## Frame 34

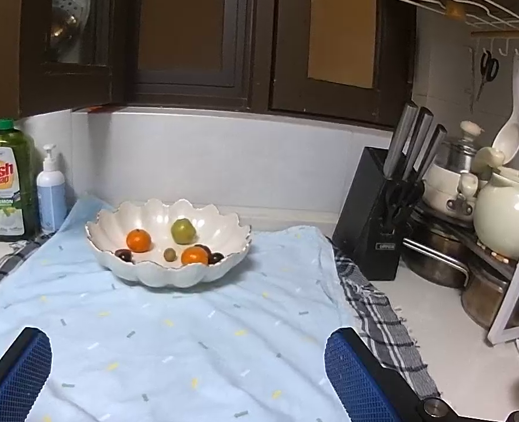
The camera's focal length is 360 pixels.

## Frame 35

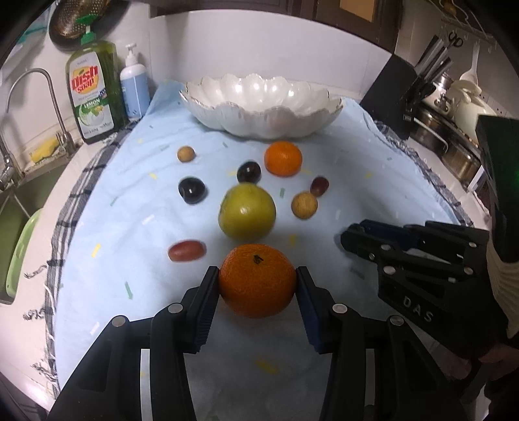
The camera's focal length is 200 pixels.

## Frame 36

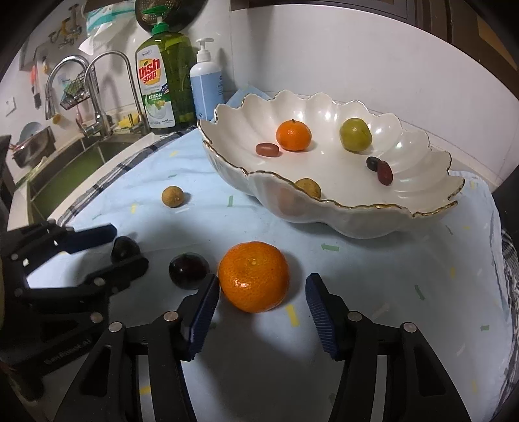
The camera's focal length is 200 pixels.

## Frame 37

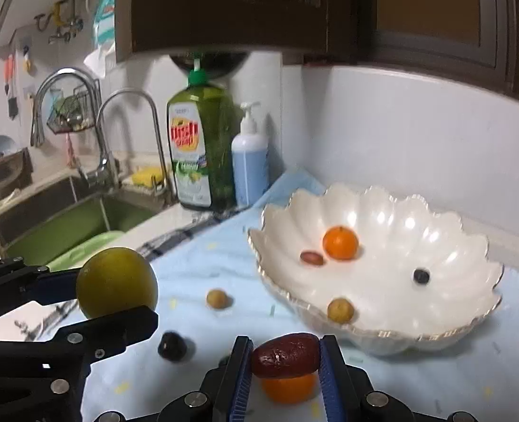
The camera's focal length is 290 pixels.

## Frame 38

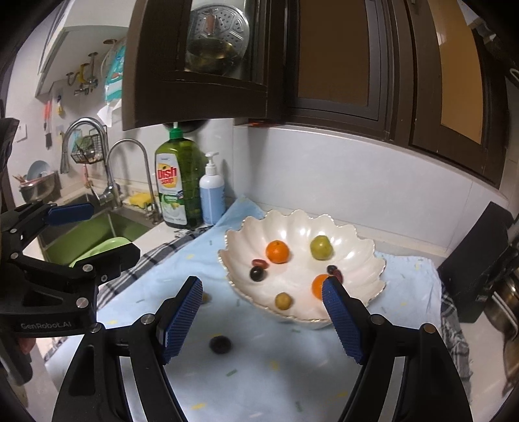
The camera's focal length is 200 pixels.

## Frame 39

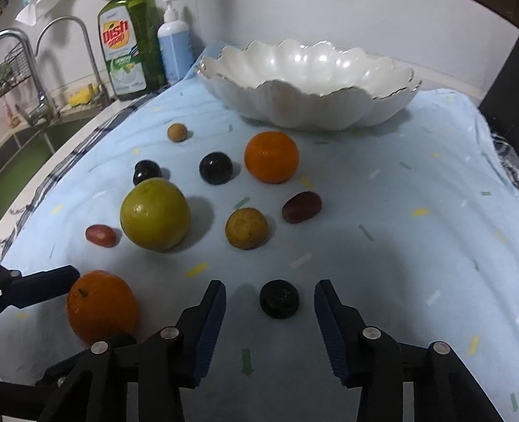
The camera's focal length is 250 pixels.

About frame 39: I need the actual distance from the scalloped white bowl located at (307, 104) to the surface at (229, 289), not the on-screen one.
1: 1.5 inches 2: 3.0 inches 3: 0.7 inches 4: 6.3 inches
4
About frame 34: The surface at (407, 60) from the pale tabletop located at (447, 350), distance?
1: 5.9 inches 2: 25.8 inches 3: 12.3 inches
2
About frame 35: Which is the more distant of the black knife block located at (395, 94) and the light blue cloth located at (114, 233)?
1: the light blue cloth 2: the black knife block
2
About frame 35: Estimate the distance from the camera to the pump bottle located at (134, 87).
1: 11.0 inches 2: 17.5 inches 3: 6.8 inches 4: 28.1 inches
1
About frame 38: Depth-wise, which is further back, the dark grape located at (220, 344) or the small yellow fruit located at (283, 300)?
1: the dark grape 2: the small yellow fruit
2
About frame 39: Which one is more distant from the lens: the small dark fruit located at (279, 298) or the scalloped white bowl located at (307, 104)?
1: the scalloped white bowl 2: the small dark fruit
1
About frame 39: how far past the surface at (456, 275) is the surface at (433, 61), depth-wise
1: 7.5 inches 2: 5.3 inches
1
